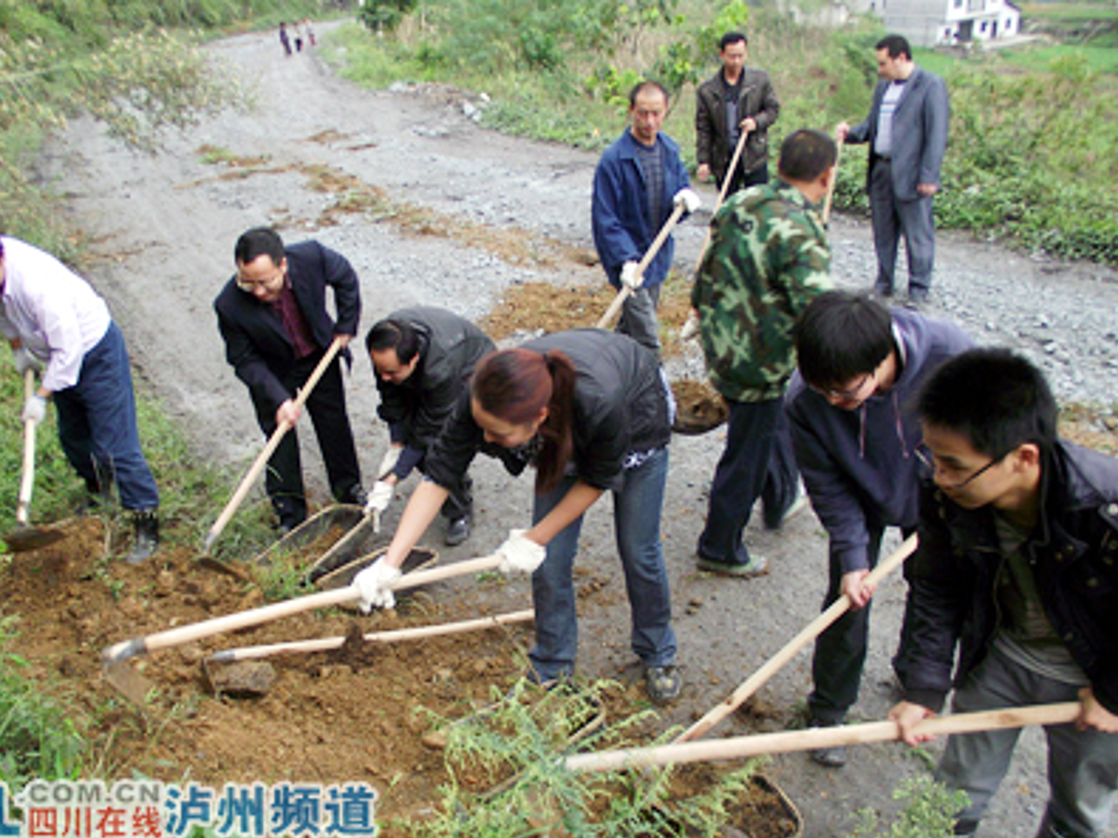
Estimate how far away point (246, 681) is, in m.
3.100
